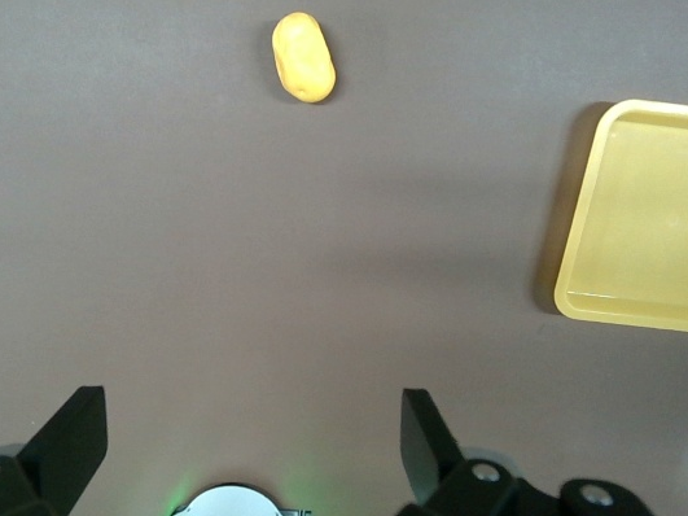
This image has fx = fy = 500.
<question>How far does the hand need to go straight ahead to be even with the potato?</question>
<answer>37cm</answer>
